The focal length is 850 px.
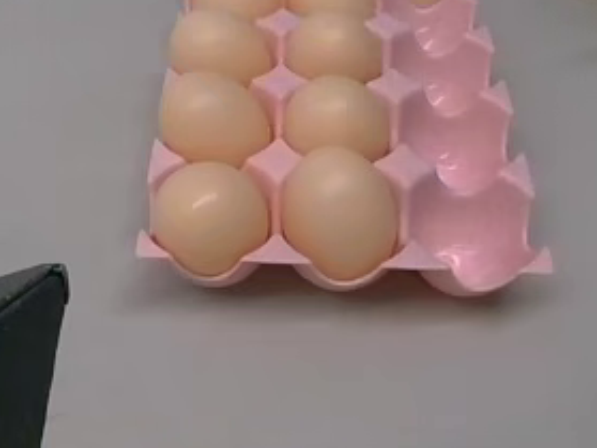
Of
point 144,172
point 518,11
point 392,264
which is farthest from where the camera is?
point 518,11

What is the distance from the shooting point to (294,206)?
0.27 meters

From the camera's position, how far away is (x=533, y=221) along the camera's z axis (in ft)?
1.06

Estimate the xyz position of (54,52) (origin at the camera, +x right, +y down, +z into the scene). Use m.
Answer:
(-0.113, -0.080, 0.389)

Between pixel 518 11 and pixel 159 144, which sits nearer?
pixel 159 144

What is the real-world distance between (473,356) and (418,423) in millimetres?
34

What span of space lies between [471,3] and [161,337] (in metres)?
0.21

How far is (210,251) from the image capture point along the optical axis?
0.860 feet

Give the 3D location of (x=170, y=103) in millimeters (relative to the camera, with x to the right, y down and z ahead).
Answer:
(-45, -42, 293)

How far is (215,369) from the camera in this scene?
0.26 metres

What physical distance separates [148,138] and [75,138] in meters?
0.03

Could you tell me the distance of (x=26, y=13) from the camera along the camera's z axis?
0.41 meters

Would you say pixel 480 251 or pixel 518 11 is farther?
pixel 518 11

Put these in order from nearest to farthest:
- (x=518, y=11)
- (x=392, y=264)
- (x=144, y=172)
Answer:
(x=392, y=264) → (x=144, y=172) → (x=518, y=11)

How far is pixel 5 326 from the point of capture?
0.08 meters

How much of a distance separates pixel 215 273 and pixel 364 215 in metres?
0.05

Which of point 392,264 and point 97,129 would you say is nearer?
point 392,264

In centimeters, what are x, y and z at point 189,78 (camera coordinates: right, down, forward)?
(-3.9, -5.1, 29.9)

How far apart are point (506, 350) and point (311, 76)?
0.13m

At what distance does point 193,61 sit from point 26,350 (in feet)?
0.82

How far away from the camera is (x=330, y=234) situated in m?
0.26

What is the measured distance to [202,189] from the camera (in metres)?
0.26

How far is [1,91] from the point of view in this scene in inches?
14.29
